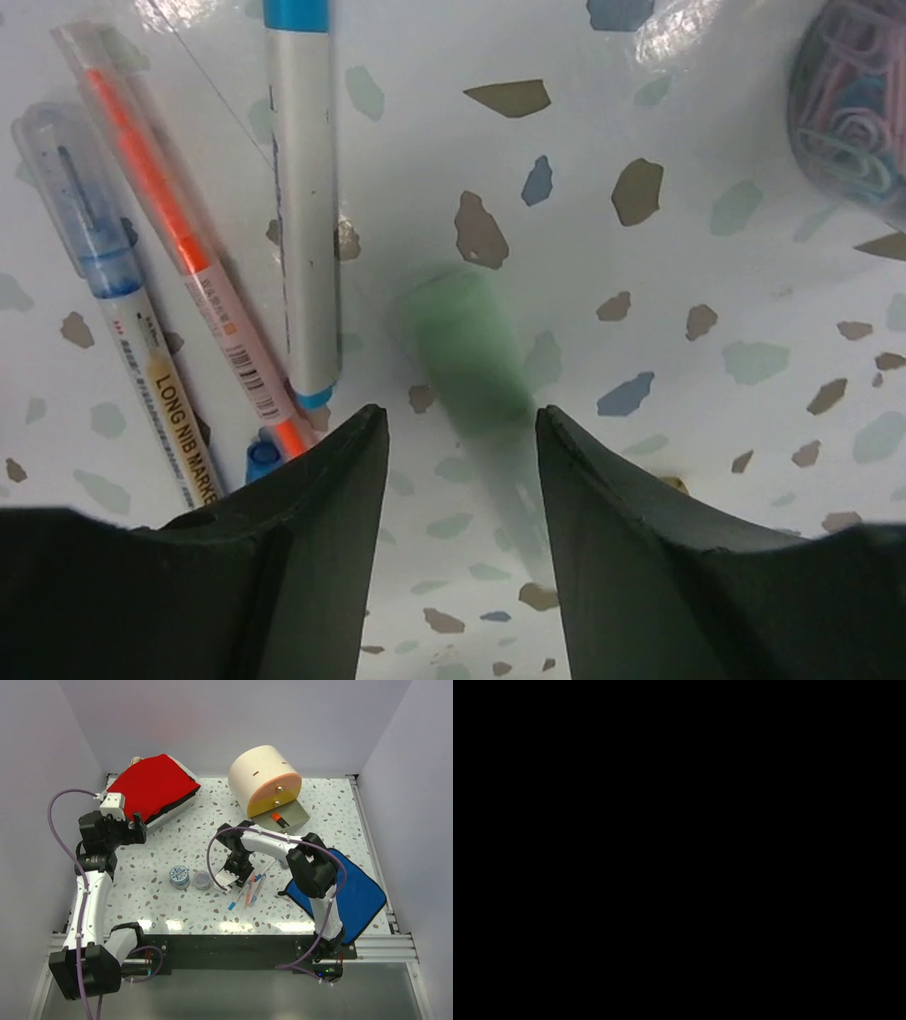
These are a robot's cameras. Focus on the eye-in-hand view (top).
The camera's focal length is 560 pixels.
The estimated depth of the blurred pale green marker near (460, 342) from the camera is 0.15 metres.
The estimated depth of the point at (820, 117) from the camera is 0.11 metres.
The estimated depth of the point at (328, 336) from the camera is 0.15 metres.
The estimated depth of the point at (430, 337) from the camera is 0.15 metres.
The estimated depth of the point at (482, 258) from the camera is 0.14 metres.
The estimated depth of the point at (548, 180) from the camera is 0.13 metres.
